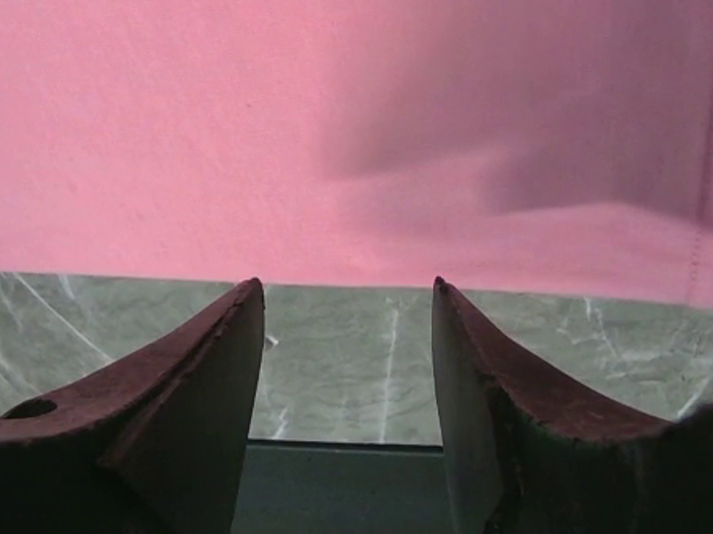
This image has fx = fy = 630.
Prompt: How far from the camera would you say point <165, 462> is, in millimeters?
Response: 82 mm

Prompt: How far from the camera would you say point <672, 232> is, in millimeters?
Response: 157 mm

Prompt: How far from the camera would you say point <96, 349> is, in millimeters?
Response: 277 mm

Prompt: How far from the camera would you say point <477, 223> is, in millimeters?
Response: 171 mm

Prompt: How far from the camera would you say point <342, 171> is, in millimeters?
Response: 168 mm

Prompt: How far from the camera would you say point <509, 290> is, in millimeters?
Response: 187 mm

